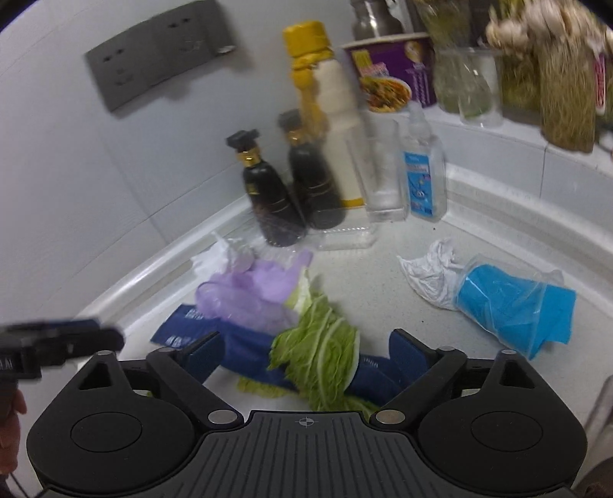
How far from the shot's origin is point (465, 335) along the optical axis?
0.199 meters

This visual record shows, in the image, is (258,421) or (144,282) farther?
(144,282)

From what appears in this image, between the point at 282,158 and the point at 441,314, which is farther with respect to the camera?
the point at 282,158

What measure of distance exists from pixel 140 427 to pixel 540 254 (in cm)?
31.3

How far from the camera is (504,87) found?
204mm

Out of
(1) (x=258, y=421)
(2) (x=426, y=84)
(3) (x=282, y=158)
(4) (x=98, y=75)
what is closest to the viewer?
(1) (x=258, y=421)

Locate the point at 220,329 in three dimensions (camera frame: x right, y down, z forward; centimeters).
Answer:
(-7.1, 5.2, 21.6)

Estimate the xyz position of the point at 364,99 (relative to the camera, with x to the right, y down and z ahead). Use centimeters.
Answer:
(7.1, -21.5, 32.9)

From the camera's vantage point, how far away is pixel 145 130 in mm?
259

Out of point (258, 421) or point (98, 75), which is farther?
point (98, 75)

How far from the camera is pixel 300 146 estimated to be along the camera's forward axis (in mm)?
304

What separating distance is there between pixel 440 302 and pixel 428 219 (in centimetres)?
12.8

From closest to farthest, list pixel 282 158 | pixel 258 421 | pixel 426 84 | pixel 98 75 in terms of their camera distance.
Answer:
pixel 258 421
pixel 98 75
pixel 426 84
pixel 282 158

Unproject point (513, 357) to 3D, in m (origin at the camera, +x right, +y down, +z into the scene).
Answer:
(0.069, 0.032, 0.076)

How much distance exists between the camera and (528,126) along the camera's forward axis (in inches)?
7.90

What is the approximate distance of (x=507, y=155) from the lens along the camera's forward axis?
211mm

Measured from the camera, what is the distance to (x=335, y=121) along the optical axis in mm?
294

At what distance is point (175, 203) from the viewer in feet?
1.046

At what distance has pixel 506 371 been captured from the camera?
7.5 cm

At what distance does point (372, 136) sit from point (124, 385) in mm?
337

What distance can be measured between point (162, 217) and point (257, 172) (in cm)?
13.1

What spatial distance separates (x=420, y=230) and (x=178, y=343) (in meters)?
0.274

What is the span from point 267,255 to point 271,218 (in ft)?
0.160
